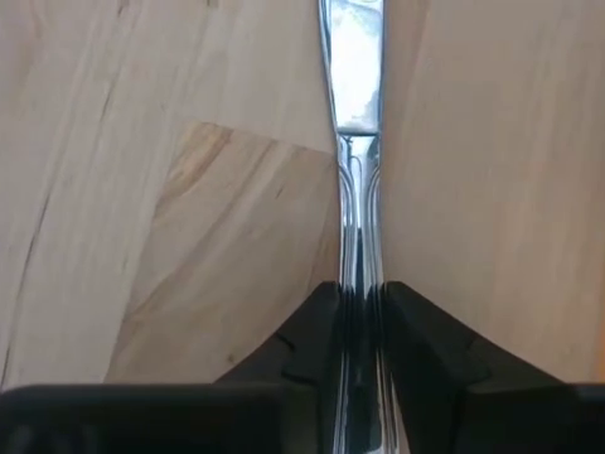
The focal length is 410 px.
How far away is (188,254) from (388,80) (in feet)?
0.207

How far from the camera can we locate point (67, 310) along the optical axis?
9.5 centimetres

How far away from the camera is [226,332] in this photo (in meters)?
0.094

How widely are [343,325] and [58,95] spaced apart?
8.3 cm

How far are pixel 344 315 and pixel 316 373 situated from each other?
0.035m

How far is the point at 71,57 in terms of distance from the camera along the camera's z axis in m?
0.096

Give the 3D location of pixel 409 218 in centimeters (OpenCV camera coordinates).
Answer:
(2.6, -0.2, 9.7)

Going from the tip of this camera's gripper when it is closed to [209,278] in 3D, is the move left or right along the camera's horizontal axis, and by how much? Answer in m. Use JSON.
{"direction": "left", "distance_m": 0.039}

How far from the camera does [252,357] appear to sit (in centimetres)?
6.6

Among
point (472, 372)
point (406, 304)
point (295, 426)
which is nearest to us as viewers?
point (295, 426)

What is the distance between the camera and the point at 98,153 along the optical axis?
0.314 feet

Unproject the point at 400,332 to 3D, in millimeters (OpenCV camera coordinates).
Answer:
(20, 22, 84)

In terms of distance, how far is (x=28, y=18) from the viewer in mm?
95

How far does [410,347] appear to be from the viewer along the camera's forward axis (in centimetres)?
7.8

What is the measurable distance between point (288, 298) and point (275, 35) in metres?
0.062

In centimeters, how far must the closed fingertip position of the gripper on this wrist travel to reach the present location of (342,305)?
2.0

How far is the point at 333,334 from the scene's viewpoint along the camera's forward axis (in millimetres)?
75

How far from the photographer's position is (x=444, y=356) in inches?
2.56

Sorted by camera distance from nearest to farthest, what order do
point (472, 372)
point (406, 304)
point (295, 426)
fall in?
1. point (295, 426)
2. point (472, 372)
3. point (406, 304)

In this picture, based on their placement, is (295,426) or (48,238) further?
(48,238)

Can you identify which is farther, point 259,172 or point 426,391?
point 259,172

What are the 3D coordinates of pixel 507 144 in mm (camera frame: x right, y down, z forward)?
(50, -20, 96)

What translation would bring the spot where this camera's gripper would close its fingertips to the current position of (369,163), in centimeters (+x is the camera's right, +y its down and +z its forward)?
(-0.1, -3.4, -1.1)

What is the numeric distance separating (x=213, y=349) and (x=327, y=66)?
2.81 inches

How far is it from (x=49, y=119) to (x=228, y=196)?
0.142ft
